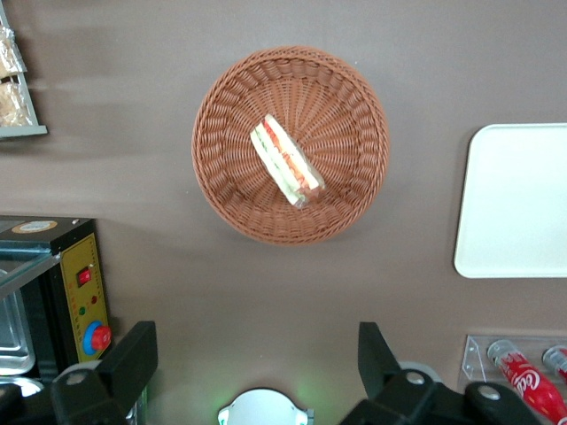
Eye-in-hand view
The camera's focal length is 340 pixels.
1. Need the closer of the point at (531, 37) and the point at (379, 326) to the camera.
The point at (531, 37)
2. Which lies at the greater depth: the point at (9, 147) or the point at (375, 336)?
The point at (9, 147)
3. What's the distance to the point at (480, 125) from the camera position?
21 inches
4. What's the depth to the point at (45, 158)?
23 inches
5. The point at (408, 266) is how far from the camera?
24 inches
